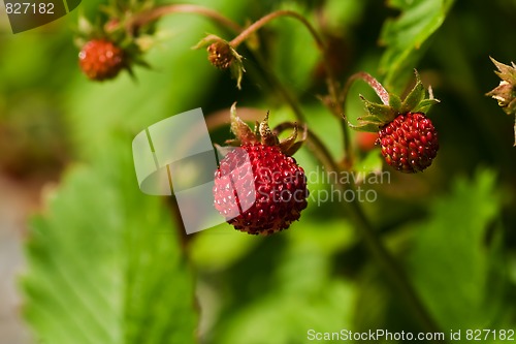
The maximum extent of the wild strawberry located at 260,182 is roughly 1.8 cm.
A grasp on the wild strawberry located at 260,182 requires a jaw opening of about 1.3 cm.
The range from the camera to the wild strawberry located at 260,182 is 15.4 cm.
